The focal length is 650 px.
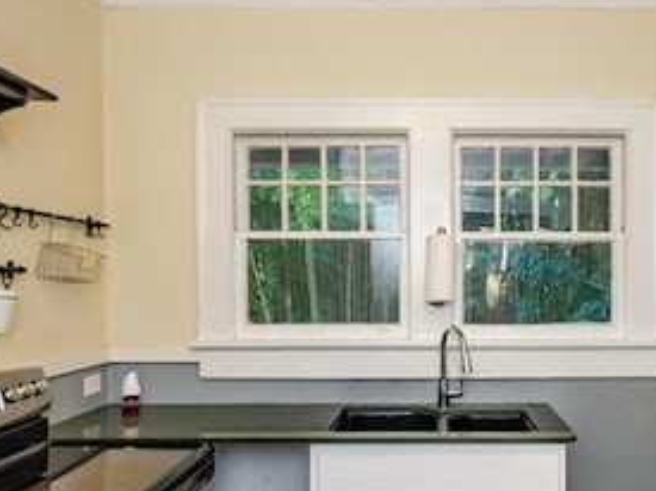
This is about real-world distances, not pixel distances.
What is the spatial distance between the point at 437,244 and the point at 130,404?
4.66ft

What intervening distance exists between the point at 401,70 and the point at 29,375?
1.79 m

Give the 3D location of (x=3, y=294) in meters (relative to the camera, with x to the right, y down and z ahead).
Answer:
(-0.92, 0.15, 2.09)

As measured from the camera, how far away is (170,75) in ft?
9.78

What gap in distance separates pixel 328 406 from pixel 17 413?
1129 mm

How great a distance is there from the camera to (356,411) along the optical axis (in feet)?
8.98

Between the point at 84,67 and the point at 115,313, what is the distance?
1017 mm

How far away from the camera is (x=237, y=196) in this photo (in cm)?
298

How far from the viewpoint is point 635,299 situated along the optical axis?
8.56 feet

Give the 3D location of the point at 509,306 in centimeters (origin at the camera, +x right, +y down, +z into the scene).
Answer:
(81, 27, 276)

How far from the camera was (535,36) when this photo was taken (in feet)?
8.90

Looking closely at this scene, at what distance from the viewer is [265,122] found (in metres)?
2.88

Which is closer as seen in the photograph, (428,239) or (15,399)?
(15,399)

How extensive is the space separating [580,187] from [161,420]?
1992 mm

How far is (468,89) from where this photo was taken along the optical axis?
2748mm

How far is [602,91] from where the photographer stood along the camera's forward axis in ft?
8.75

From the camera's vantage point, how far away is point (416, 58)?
2.79 metres

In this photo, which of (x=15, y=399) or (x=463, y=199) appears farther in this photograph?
(x=463, y=199)

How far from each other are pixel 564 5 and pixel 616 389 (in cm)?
167

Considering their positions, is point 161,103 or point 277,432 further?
point 161,103

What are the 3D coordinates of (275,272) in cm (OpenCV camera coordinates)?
(-21, 13, 296)
